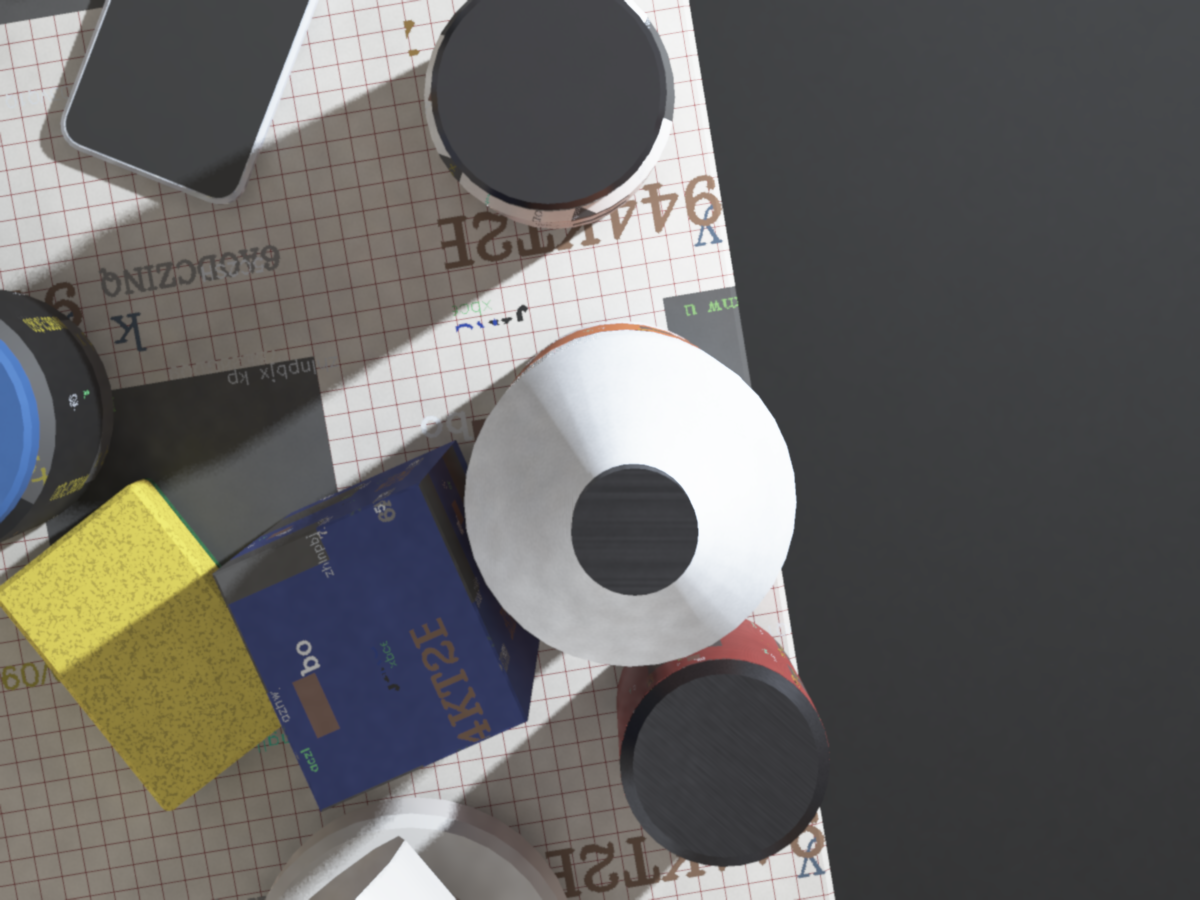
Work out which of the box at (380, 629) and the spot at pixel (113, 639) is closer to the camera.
That's the box at (380, 629).

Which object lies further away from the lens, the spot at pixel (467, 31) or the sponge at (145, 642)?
That's the sponge at (145, 642).

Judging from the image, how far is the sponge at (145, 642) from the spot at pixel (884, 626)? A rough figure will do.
96cm or so.

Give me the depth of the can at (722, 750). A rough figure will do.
Somewhere near 78cm.

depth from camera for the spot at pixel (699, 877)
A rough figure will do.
The depth is 90cm.

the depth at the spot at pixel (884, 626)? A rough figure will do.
Looks like 175cm.

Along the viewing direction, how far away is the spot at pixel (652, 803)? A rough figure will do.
Maybe 78cm.

